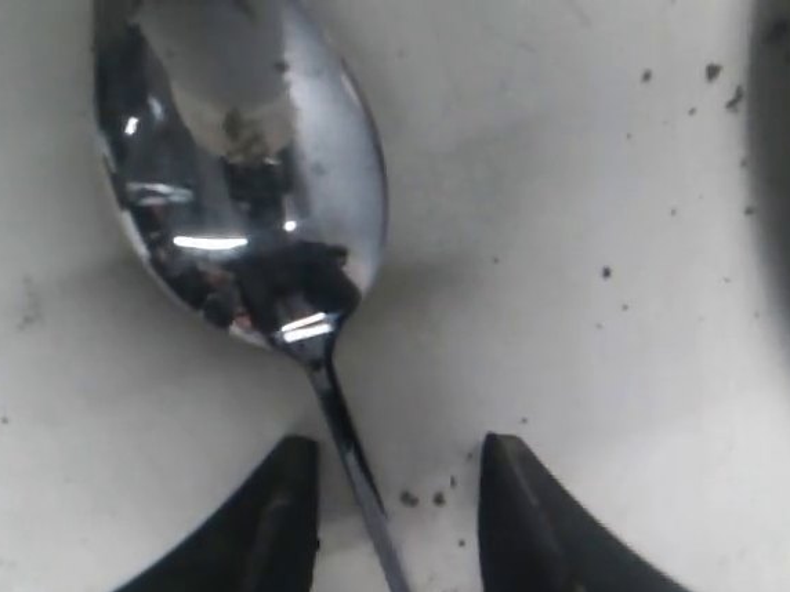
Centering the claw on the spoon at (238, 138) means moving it 2.2 centimetres left and 6.0 centimetres up.
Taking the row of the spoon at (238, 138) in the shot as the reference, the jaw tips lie below it.
